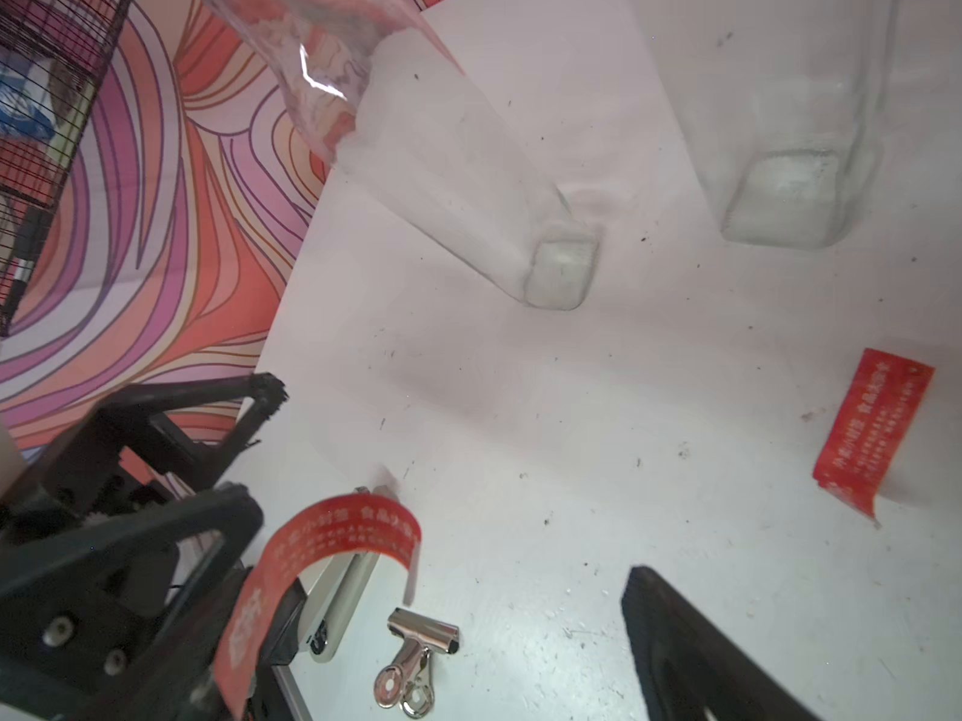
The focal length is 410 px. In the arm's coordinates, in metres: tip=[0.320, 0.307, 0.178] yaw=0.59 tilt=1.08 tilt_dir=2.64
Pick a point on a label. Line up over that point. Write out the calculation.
Label: pixel (890, 381)
Spot straight below the gripper: (657, 576)
Gap right in the picture ≈ 0.108 m
Gap up in the picture ≈ 0.072 m
Picture right, in the arm's axes = (cos(yaw), sin(yaw)) = (cos(0.59), sin(0.59)) = (0.831, 0.556)
Picture up, in the arm's axes = (-sin(yaw), cos(yaw)) = (-0.556, 0.831)
Move = gap right · picture right + gap up · picture up = 0.108 · (0.831, 0.556) + 0.072 · (-0.556, 0.831) = (0.050, 0.120) m
Goal = tip + move = (0.320, 0.307) + (0.050, 0.120) = (0.370, 0.427) m
Distance to move = √(0.050² + 0.120²) = 0.130 m
Lined up before moving (within 0.02 m)? 0.130 ≥ 0.02, so no
